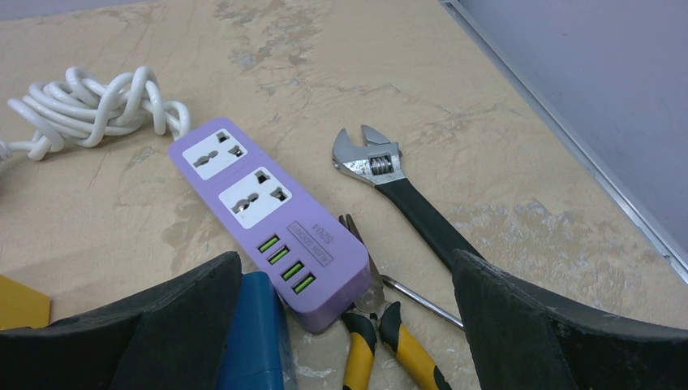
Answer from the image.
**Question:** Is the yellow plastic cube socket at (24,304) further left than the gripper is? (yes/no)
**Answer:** yes

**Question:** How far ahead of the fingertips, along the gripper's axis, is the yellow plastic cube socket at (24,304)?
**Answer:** Moving straight along its axis, the tool tip reaches the level of the yellow plastic cube socket at (24,304) after 5 millimetres.

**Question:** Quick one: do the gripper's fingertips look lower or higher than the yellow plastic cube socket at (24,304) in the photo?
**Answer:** In the photo, the gripper's fingertips appear higher than the yellow plastic cube socket at (24,304).

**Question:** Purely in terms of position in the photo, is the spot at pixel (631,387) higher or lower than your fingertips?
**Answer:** The spot at pixel (631,387) is lower in the photo.

